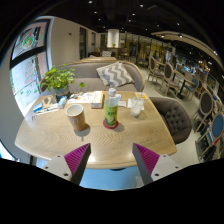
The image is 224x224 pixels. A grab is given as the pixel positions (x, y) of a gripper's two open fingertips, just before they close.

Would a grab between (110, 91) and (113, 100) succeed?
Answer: Yes

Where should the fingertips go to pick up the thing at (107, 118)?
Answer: [[103, 96], [120, 96]]

